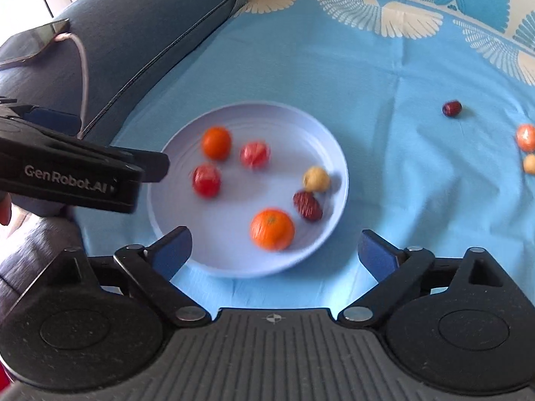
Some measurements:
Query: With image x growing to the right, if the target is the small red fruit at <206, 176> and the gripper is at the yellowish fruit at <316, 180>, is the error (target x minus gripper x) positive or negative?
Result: negative
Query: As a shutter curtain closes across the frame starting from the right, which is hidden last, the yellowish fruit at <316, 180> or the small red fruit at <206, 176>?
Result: the small red fruit
